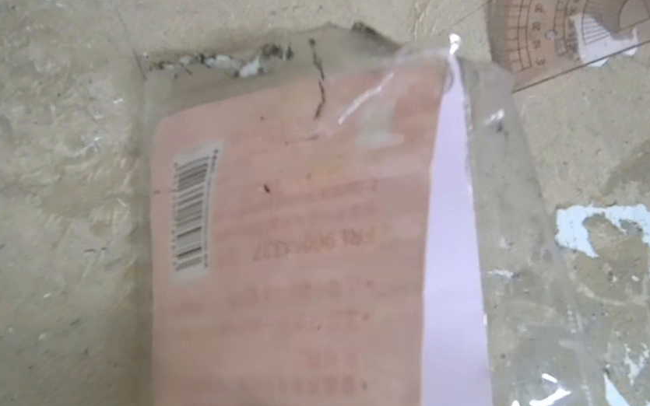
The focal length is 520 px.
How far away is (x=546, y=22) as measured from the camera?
0.19 metres

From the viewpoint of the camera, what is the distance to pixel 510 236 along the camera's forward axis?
0.16 metres

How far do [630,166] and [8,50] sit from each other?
196 mm

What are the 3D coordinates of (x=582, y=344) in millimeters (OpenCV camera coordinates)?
(81, 42, 154)

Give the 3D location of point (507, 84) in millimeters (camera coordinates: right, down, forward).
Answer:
(63, -37, 181)

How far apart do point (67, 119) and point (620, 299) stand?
172 mm

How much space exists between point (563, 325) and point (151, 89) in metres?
0.14

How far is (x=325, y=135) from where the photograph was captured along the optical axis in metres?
0.10

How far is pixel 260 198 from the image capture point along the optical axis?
0.333 ft

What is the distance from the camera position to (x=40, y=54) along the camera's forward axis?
15.1 centimetres

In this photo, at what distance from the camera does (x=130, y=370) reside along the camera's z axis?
0.421ft

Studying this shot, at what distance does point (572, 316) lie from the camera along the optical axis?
0.16 meters

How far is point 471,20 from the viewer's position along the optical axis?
0.19 m

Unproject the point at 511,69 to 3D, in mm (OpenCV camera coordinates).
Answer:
(65, -42, 183)

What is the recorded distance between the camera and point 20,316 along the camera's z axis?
0.420 ft
